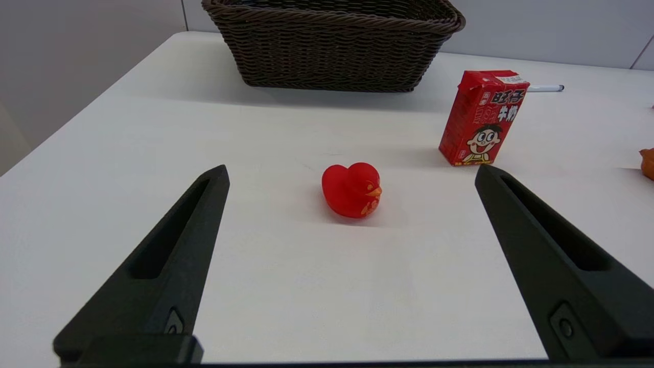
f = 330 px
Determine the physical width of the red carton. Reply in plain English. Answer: The breadth of the red carton is about 5.6 cm.
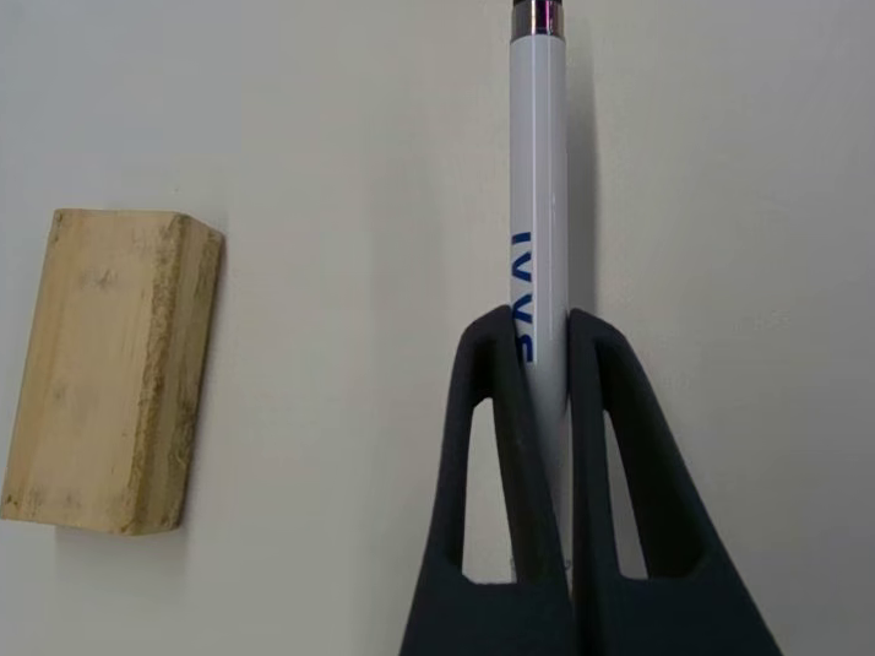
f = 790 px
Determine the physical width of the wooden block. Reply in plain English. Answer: The breadth of the wooden block is about 3.1 cm.
